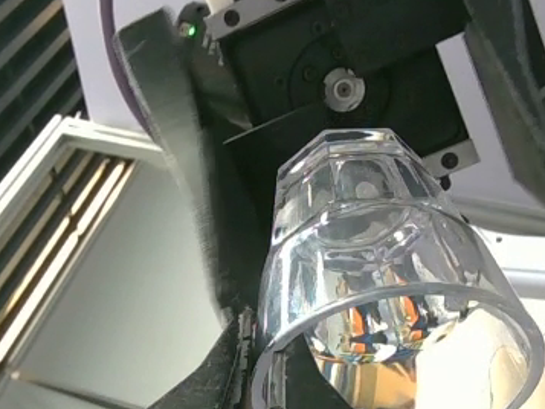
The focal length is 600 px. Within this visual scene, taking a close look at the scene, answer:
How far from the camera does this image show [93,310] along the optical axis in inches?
123.12

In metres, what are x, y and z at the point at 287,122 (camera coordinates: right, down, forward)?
(0.006, -0.029, 0.217)

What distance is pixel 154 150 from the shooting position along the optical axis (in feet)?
3.037

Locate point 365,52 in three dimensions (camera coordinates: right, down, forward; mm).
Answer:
(32, -52, 212)

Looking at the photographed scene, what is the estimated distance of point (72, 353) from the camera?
2.979 meters

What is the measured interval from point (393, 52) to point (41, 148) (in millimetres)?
825

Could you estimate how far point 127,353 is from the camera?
117.14 inches

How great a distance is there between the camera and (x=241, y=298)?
0.152 metres

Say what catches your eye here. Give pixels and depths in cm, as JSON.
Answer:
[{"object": "silver screw", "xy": [341, 84], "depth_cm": 22.2}, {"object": "small green light", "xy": [193, 28], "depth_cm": 21.7}]

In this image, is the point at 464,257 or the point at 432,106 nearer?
the point at 464,257

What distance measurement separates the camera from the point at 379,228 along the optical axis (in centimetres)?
13.0

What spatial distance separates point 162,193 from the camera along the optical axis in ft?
11.901

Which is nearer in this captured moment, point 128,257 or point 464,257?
point 464,257

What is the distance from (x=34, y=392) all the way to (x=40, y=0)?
1.955 meters

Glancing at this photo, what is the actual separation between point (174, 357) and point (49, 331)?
0.671 m

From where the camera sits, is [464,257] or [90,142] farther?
[90,142]

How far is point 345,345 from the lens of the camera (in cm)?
14.2

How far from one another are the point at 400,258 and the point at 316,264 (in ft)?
0.058
